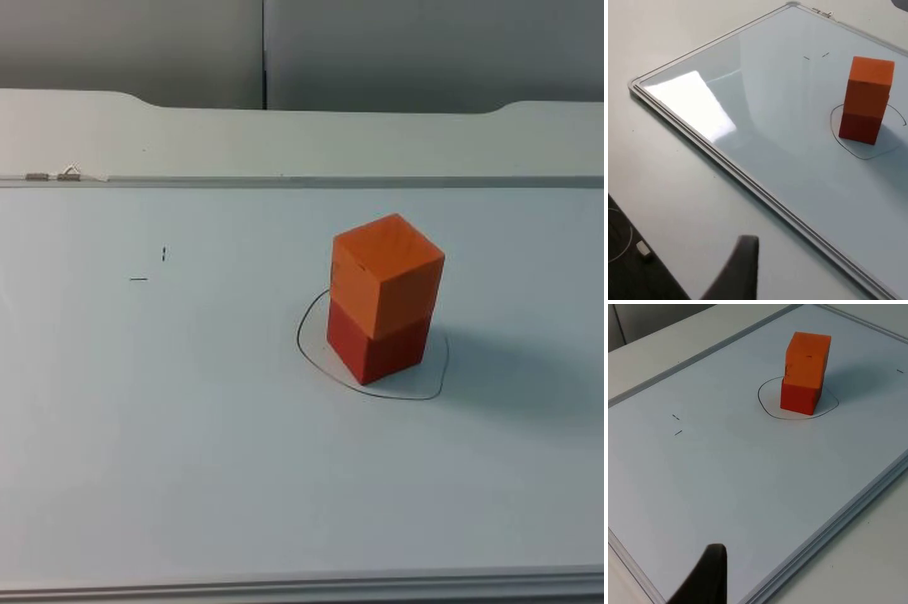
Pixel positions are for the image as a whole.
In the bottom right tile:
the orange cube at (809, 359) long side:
11 cm
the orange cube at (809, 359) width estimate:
5 cm
